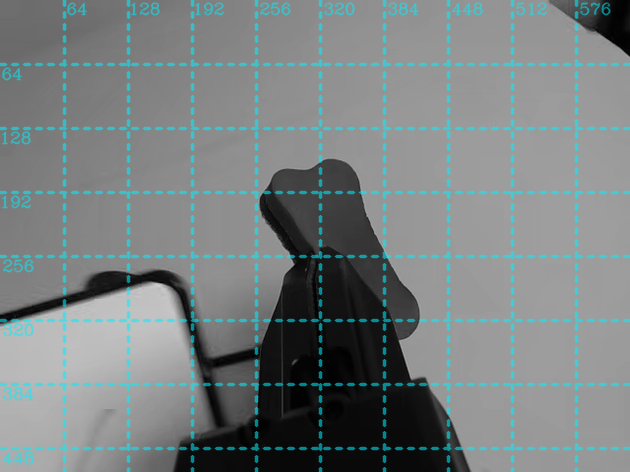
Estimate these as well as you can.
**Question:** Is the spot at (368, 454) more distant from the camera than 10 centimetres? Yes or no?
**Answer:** no

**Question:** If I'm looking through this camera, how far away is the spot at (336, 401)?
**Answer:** 6.6 centimetres

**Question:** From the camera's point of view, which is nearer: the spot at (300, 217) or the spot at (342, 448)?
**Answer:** the spot at (342, 448)

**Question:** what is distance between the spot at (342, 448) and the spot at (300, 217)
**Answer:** 8.4 centimetres

